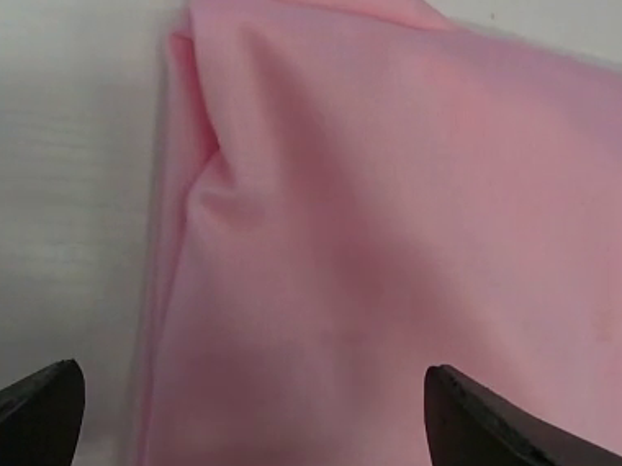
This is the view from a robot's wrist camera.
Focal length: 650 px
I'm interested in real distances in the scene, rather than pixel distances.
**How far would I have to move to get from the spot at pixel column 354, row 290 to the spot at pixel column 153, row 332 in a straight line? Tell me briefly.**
roughly 2.3in

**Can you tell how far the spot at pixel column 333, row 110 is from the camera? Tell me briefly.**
About 6.9in.

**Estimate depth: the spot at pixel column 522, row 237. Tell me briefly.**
The spot at pixel column 522, row 237 sits about 8.4in away.

